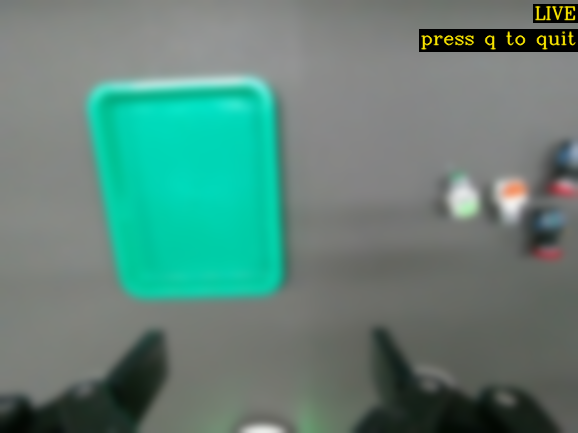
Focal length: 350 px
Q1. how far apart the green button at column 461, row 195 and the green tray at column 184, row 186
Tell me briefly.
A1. I'd say 421 mm.

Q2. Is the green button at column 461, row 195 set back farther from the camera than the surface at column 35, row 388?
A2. no

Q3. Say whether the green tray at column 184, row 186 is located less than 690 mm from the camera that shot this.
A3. yes

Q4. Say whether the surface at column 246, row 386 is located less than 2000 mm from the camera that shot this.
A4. yes

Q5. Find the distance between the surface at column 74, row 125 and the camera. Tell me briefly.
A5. I'd estimate 524 mm.

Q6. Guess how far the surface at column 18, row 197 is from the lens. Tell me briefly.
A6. It's roughly 555 mm from the lens.

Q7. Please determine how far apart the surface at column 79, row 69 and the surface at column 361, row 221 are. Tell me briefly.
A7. My estimate is 477 mm.

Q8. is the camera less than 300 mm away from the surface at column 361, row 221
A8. no

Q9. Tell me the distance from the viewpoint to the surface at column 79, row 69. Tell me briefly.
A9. About 502 mm.

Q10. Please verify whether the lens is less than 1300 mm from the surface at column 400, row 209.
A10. yes

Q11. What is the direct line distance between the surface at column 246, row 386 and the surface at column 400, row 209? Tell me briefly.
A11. 429 mm

